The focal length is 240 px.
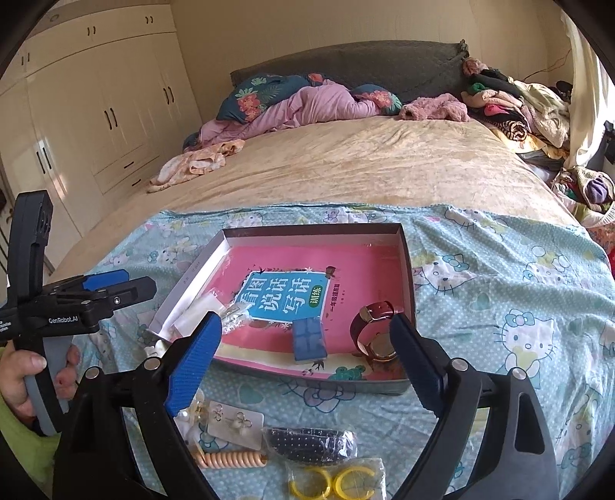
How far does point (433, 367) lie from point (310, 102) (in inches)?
58.24

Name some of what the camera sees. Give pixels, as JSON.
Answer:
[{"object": "green sleeve", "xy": [15, 435]}]

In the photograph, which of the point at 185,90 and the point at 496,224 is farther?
the point at 185,90

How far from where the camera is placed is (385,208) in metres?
0.409

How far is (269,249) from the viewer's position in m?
0.383

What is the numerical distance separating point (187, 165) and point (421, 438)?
120.5cm

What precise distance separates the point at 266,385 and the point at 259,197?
1.470ft

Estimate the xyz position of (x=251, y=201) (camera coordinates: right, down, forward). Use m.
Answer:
(-0.129, -0.124, 0.551)

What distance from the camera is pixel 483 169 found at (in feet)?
1.625

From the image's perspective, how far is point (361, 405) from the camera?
7.04 inches

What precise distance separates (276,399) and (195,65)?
3171 millimetres

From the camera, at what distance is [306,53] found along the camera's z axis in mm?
1501

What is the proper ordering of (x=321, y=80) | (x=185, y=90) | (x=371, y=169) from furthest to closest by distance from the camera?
(x=185, y=90), (x=321, y=80), (x=371, y=169)

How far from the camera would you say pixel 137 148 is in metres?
1.747

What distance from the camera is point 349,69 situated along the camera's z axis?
1441 mm

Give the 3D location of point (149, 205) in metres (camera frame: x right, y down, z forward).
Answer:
(-0.633, -0.193, 0.797)

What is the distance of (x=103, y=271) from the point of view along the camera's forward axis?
17.82 inches

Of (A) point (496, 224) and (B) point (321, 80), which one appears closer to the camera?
(A) point (496, 224)
